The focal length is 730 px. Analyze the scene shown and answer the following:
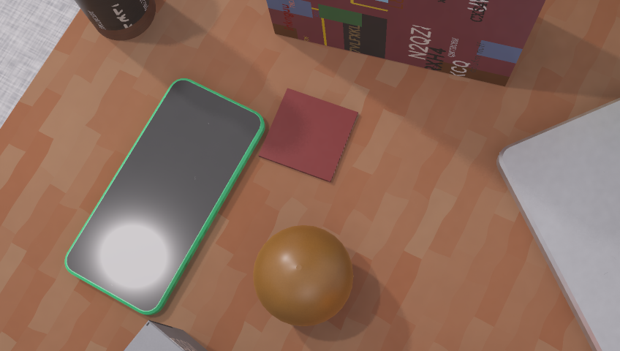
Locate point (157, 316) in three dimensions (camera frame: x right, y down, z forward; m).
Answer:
(-0.092, 0.085, 0.440)

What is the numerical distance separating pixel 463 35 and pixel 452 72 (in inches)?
2.06

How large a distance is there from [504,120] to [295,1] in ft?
0.493

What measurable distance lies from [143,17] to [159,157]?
0.321 feet

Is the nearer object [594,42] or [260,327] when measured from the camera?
[260,327]

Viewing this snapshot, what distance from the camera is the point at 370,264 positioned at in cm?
44.0

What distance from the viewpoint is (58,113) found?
0.482 m

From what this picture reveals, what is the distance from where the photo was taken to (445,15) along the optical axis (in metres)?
0.401

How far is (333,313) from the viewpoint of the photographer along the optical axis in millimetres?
400

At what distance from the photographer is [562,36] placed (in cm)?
47.1

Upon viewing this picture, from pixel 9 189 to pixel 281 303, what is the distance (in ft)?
0.676

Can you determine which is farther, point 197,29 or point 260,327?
point 197,29

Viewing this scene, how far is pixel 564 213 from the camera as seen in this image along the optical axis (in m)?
0.427

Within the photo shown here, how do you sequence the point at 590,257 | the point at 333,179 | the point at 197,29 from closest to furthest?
the point at 590,257 < the point at 333,179 < the point at 197,29

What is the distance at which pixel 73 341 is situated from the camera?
0.440 metres

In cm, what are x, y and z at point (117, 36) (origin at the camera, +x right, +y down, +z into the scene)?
(-13.0, -9.3, 48.9)

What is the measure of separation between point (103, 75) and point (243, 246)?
0.153m

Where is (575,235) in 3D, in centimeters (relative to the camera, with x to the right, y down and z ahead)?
(15.4, 3.5, 42.3)

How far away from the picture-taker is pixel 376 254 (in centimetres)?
44.1

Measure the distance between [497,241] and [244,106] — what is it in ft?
0.586

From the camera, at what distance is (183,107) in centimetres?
46.8

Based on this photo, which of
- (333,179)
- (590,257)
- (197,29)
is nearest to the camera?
(590,257)
